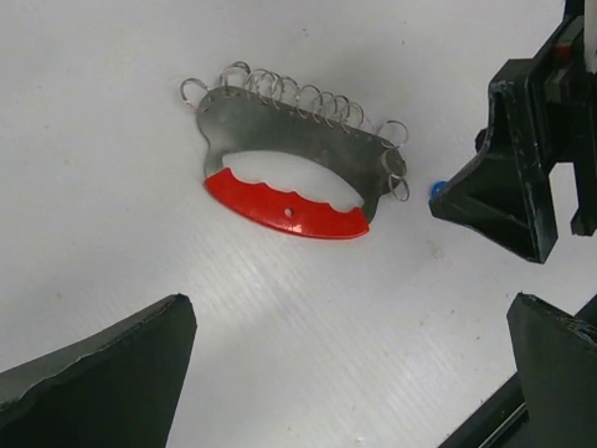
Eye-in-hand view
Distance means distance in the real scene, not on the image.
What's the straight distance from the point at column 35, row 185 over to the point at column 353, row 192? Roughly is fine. I get 8 inches.
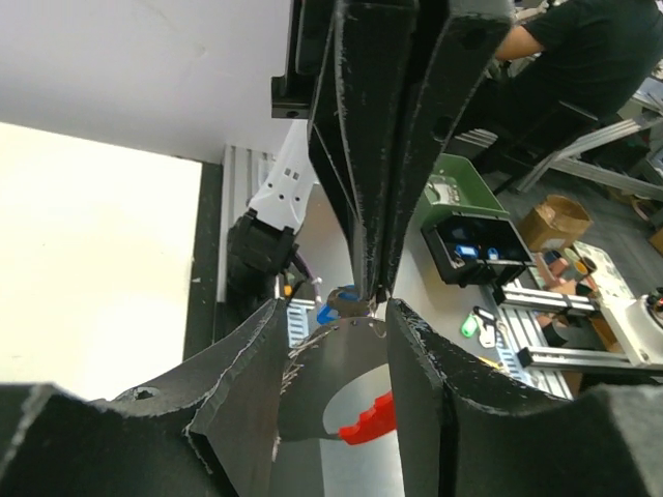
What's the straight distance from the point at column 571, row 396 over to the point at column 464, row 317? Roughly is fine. I get 9 inches.
